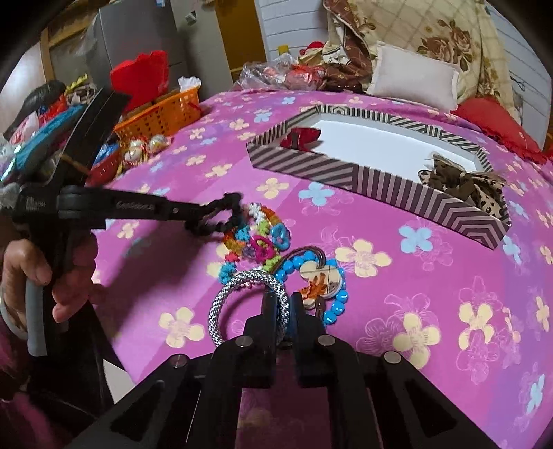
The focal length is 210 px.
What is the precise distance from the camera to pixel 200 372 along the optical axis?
61 mm

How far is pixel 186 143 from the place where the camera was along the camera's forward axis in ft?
1.411

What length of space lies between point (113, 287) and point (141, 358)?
10.2 cm

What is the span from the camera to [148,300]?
169mm

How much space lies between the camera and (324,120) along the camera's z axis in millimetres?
380

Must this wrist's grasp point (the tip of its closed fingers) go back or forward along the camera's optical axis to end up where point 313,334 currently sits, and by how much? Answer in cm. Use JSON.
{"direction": "back", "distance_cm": 4.9}

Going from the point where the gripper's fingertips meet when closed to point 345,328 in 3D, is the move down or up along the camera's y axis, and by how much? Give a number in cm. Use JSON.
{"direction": "down", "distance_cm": 2.0}

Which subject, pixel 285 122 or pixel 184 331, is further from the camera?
pixel 285 122

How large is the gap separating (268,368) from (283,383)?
67 mm

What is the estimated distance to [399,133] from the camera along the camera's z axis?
12.05 inches

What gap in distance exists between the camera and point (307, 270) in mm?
157

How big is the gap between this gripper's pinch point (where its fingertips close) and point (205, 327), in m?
0.065

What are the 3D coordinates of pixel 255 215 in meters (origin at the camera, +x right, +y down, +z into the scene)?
(-0.023, -0.029, 0.205)

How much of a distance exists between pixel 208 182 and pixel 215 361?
10.43 inches

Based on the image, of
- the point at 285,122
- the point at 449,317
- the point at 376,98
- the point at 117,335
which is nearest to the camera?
the point at 449,317

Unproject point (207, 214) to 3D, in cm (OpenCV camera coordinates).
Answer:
(-7.6, -3.3, 21.8)

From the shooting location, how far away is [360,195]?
8.48 inches

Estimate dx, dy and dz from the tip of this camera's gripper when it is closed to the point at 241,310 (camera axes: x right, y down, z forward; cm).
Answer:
(-2.9, 1.2, 2.3)

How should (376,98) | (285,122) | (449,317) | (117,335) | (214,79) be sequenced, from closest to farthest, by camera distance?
1. (449,317)
2. (117,335)
3. (285,122)
4. (376,98)
5. (214,79)

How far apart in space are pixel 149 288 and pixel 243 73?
998 millimetres

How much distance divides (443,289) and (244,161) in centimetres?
30.2

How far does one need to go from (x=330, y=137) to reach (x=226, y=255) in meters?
0.268

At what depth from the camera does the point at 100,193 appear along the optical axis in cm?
9.0

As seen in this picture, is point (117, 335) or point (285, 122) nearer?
point (117, 335)

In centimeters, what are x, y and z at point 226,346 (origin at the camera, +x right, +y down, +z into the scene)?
(-1.9, 3.7, 7.1)

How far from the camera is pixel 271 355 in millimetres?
70

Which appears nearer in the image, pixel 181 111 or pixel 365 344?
pixel 365 344
